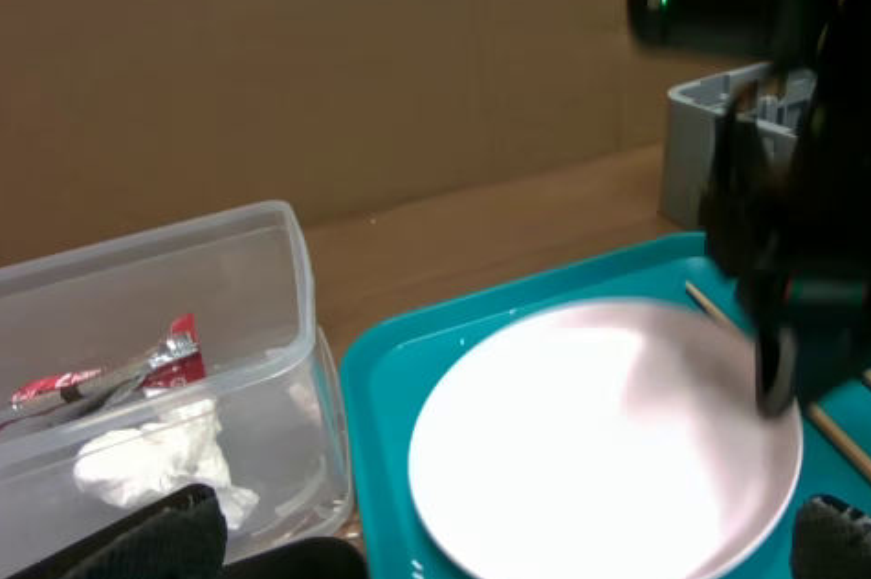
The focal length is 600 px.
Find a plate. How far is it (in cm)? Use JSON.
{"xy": [606, 469], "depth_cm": 29.6}
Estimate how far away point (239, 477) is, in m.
0.264
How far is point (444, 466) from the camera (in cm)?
30.3
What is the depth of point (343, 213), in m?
0.599
